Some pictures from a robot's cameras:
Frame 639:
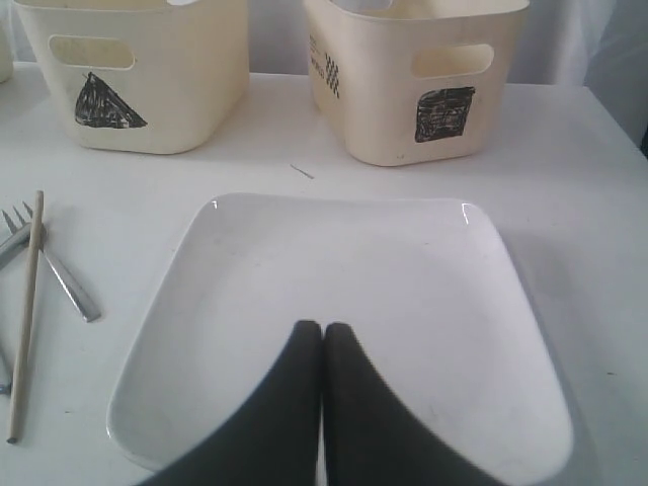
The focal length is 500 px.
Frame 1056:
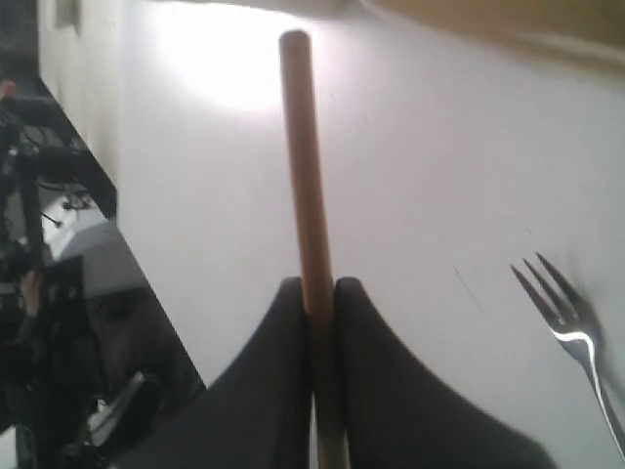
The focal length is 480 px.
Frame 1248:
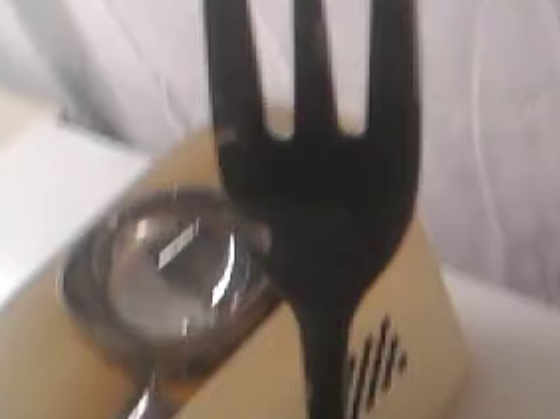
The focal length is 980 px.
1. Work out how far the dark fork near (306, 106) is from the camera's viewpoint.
It's about 10.7 centimetres away.
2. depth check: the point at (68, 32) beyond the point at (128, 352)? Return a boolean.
true
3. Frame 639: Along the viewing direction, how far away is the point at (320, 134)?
Maybe 58.1 centimetres.
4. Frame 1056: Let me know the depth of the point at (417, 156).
The depth is 32.8 centimetres.
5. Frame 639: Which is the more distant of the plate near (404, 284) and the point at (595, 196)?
The point at (595, 196) is deeper.
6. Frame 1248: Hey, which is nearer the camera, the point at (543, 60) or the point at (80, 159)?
The point at (543, 60), by the look of it.
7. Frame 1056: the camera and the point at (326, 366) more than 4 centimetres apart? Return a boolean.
true
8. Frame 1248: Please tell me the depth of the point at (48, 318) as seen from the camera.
50.1 centimetres.
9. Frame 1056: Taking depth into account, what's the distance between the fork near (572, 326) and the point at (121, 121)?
Somewhere around 92.1 centimetres.
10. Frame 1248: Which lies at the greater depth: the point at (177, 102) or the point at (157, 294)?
I'd go with the point at (177, 102).
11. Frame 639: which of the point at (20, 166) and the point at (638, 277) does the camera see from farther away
The more distant is the point at (20, 166).
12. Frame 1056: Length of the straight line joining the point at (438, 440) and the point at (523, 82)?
approx 24.3 centimetres
